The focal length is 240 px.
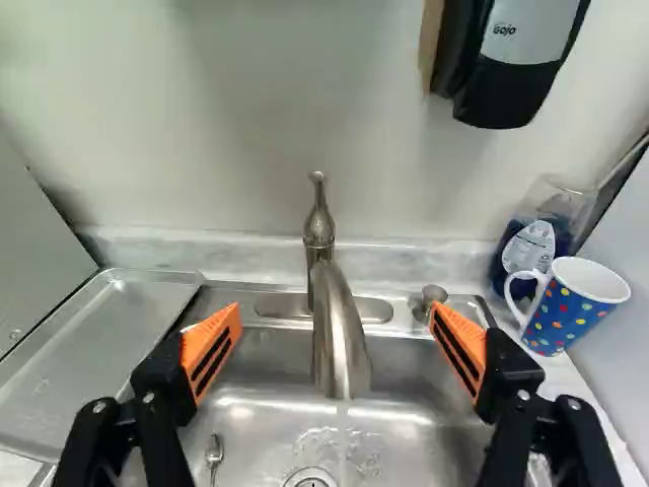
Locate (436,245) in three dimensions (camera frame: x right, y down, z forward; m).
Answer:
(0.196, -0.016, 0.464)

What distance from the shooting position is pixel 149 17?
0.297 metres

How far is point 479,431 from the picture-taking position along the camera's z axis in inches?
14.28

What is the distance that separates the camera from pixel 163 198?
463 mm

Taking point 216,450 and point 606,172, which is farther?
point 216,450

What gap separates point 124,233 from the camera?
0.502 meters

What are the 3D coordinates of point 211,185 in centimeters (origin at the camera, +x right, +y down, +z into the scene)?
(-22.2, -12.3, 43.8)

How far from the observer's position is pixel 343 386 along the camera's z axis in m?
0.185

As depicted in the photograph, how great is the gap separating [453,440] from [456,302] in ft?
0.810

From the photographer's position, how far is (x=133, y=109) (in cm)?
36.8

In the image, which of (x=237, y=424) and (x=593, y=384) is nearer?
(x=593, y=384)

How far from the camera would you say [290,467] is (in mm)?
443

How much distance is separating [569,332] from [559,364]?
76 millimetres

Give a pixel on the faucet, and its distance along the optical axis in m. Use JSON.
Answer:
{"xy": [338, 336], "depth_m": 0.195}

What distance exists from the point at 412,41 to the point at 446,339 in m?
0.348

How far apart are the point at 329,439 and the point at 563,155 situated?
629 mm

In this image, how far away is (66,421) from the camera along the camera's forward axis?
12.18 inches

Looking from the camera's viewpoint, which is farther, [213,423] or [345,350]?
[213,423]
